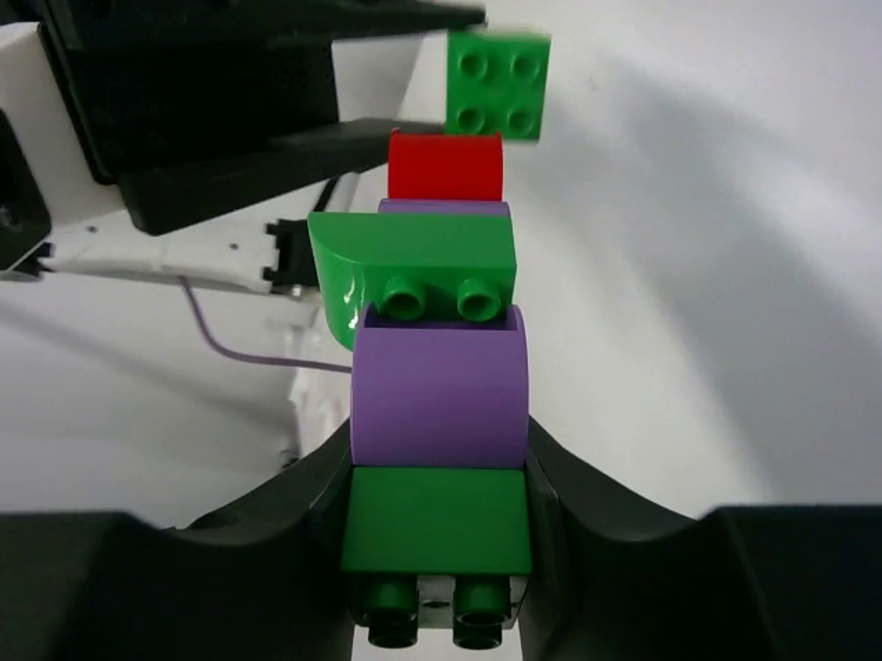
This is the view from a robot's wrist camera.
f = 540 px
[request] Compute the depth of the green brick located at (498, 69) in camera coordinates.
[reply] Around 16.8 centimeters.
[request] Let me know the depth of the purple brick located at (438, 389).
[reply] Looks like 10.0 centimeters.
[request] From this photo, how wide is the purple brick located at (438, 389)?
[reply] My estimate is 3.2 centimeters.
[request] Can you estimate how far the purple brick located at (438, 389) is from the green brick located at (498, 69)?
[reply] Estimated: 11.7 centimeters.
